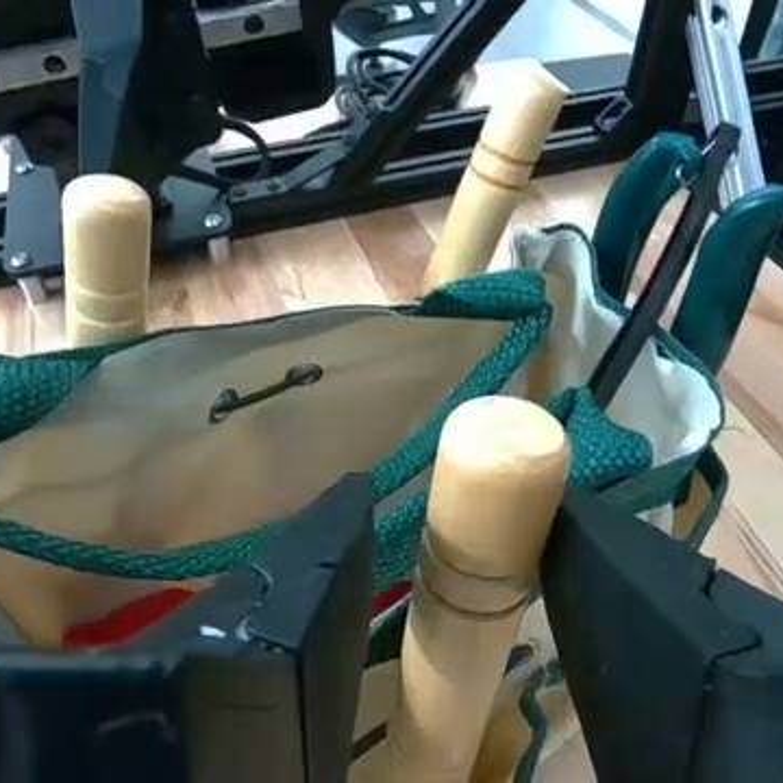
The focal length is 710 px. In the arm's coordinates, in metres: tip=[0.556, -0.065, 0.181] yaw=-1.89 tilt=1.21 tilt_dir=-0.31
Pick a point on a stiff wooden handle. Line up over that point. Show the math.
Stiff wooden handle: at (481, 542)
Where the gripper would land: (458, 519)
Offset right in the image ≈ 0.002 m
Offset up in the image ≈ -0.014 m
Image right, in the arm's axes = (cos(yaw), sin(yaw)) = (cos(-1.89), sin(-1.89)) = (-0.314, -0.949)
Image up, in the arm's axes = (-sin(yaw), cos(yaw)) = (0.949, -0.314)
Move = offset right · image right + offset up · image up = 0.002 · (-0.314, -0.949) + (-0.014) · (0.949, -0.314) = (-0.014, 0.002) m
Goal = tip + move = (0.556, -0.065) + (-0.014, 0.002) = (0.542, -0.063) m
Distance to move = √((-0.014)² + 0.002²) = 0.014 m
Lined up before moving (within 0.02 m)? 0.014 < 0.02, so yes
